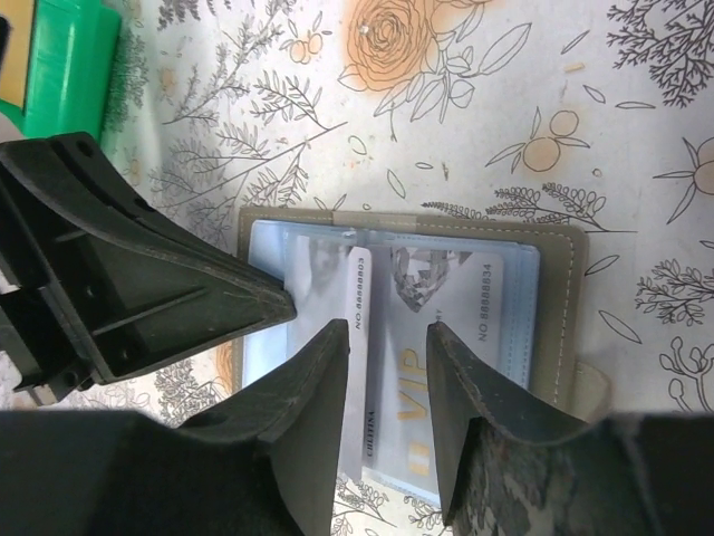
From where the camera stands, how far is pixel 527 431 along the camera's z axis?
6.8 centimetres

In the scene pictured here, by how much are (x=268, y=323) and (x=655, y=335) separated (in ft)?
0.47

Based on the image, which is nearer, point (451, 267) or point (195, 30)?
point (451, 267)

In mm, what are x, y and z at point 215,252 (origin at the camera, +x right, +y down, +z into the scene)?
(-59, -6, 206)

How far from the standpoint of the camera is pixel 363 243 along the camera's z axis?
0.19 meters

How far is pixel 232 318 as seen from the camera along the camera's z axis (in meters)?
0.21

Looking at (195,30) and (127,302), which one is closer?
(127,302)

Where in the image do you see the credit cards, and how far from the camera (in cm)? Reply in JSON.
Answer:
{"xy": [394, 370], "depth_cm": 18.7}

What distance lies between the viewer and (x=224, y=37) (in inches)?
9.53

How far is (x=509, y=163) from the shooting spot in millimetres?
154

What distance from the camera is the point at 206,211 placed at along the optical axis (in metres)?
0.26

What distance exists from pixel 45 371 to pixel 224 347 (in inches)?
3.27

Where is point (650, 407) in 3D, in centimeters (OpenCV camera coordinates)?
(8.4, 4.0, 13.2)

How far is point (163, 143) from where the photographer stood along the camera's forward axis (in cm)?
28.4

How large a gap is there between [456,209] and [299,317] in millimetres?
85

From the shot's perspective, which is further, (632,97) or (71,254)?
(71,254)

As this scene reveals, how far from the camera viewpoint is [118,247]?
19.9cm

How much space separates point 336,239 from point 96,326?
103 millimetres
